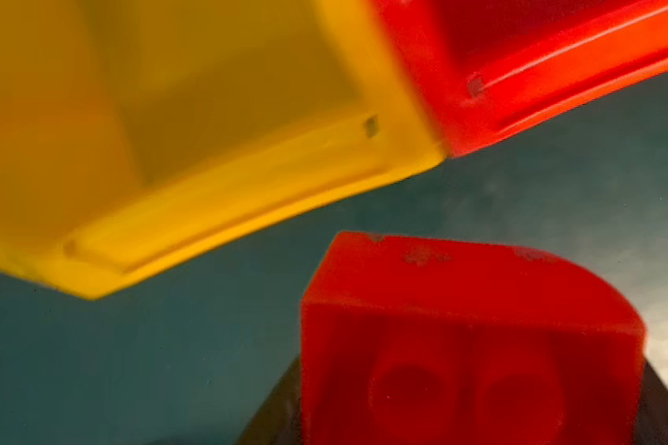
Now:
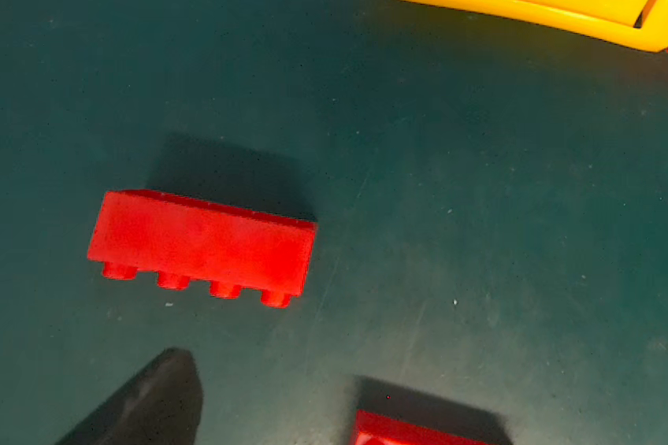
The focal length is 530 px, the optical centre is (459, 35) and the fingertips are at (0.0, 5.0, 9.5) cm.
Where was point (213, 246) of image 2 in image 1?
out of view
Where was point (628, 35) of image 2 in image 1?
[386, 176]
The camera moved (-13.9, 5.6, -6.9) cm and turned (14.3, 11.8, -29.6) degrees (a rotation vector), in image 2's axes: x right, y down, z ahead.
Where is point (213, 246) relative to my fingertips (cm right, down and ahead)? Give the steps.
Match in image 1: out of view, so can't triangulate
Depth by eye ≈ 16.8 cm
Right of the camera ≈ -7.8 cm
Down from the camera ≈ 6.3 cm
Offset = (right, down, depth) - fingertips = (-7.8, 6.3, 16.8) - (0.0, 5.0, 9.5) = (-7.8, 1.3, 7.3) cm
Would the fingertips close on that exact spot? no
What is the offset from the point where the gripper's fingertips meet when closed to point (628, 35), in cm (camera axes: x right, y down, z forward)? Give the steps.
Match in image 1: (386, 176)
Lens distortion: small
With the camera's turn undone = (386, 176) rotated by (-14.3, -11.8, 29.6) degrees = (152, 243)
Shift in x = 152 - 628 = -476 px
Pixels from centre = 152 - 459 = -307 px
Depth = (focal length * move right - pixels from centre * move ahead) / shift = (530 * (-13.9) - (-307) * (-6.9)) / (-476) = (-7367 - 2118.3) / (-476) = -9485.3 / (-476) = 19.9 cm
Right of the camera = (x - centre x) * depth / focal length = (628 - 459) * 19.9 / 530 = 6.3 cm
Down from the camera = (y - centre y) * depth / focal length = (35 - 35) * 19.9 / 530 = 0.0 cm
Offset = (right, down, depth) - fingertips = (6.3, 0.0, 19.9) - (0.0, 5.0, 9.5) = (6.3, -5.0, 10.4) cm
Would the fingertips close on that exact spot? no
